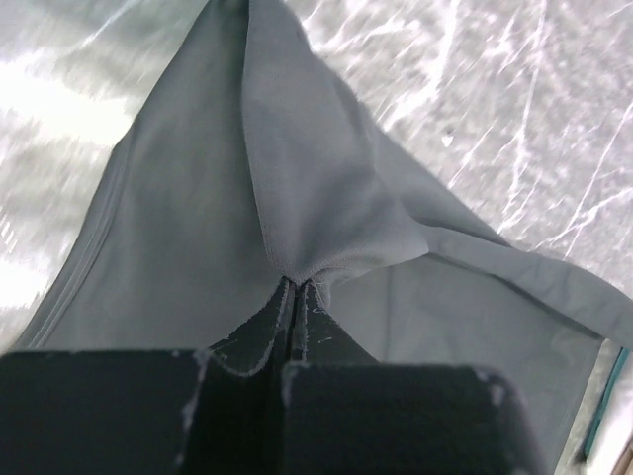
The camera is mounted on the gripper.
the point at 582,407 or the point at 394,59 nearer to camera The point at 394,59
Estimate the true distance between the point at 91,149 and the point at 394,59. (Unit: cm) 20.2 cm
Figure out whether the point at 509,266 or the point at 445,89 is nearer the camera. The point at 445,89
